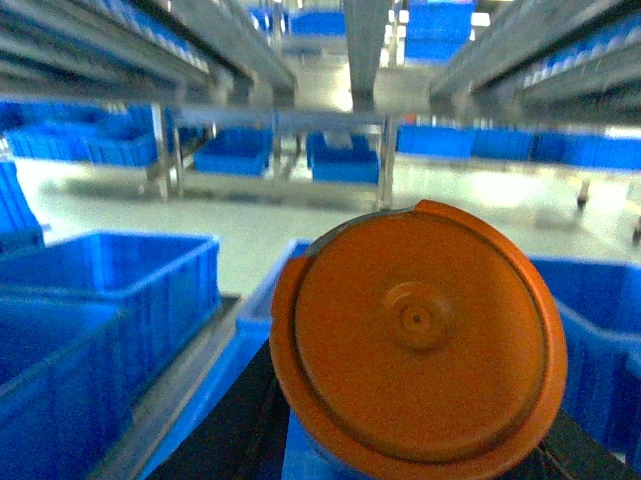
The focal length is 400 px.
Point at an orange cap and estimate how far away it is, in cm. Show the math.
Pixel: (455, 405)
Endpoints: (283, 388), (556, 312)
Size in pixels = √((556 − 283)² + (388 − 312)²) = 283 px
Actual size ≈ 4.6 cm
Distance from the camera = focal length × actual size ÷ size in pixels = 400 × 4.6 ÷ 283 = 6.5 cm
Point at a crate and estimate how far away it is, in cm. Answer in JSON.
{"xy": [65, 405], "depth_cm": 41.1}
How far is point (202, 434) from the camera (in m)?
0.064
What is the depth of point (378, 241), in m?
0.067
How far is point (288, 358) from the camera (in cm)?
6.5
